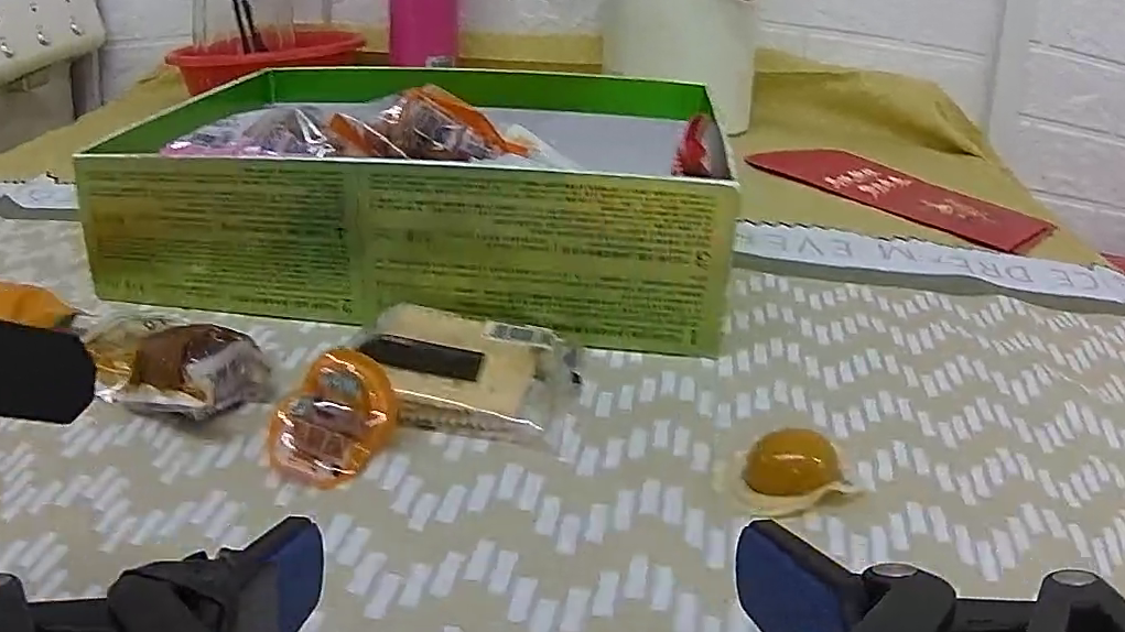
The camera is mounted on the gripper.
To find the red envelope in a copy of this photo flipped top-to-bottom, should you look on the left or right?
right
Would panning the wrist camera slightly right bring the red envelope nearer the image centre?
yes
